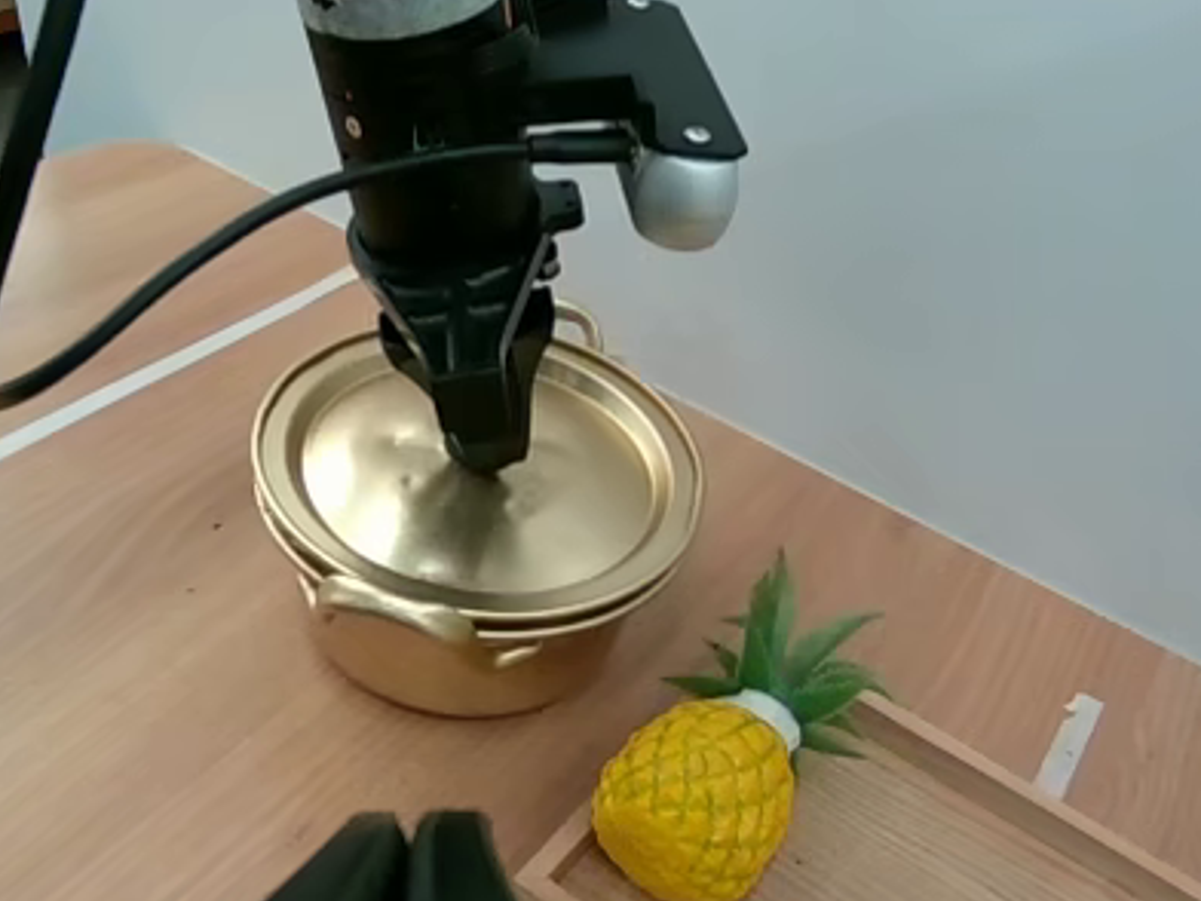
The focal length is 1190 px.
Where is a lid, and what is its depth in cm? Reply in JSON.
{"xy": [537, 543], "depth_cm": 42.3}
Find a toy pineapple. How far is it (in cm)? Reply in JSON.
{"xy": [697, 798], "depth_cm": 36.1}
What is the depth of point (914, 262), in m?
0.523
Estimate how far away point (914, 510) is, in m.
0.588
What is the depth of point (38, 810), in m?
0.398
